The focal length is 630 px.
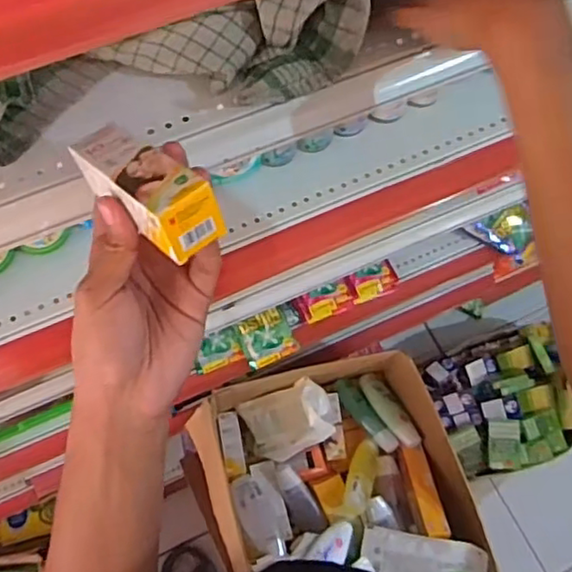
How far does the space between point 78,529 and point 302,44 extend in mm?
336

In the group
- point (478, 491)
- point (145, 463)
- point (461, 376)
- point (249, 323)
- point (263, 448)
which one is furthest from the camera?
point (478, 491)

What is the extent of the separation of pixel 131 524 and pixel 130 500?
0.015 metres

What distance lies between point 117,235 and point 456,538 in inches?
30.17

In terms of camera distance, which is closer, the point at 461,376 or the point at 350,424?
the point at 350,424

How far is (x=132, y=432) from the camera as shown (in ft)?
1.129

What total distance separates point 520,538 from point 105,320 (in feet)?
4.736

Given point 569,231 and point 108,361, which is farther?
point 569,231

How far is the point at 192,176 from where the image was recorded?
0.296 meters

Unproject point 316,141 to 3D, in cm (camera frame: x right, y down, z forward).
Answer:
(2.8, -13.5, 58.7)

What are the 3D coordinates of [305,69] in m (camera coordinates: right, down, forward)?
(0.012, -0.140, 0.406)

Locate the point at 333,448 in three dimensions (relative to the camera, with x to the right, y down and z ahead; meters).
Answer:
(0.074, 0.257, 1.014)

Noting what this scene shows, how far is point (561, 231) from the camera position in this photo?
14.49 inches

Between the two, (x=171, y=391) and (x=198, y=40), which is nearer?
(x=171, y=391)

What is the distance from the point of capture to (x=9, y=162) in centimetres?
39.0

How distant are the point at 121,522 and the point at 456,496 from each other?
2.232 ft

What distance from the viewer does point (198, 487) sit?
105.7 cm

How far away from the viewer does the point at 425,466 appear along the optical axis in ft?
3.191

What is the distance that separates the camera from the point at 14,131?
395 mm

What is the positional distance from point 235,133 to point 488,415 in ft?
3.507

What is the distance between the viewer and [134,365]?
0.338 meters

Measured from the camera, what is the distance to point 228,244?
55.1cm

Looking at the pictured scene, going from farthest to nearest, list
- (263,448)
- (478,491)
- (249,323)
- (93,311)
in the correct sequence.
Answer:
(478,491) → (263,448) → (249,323) → (93,311)
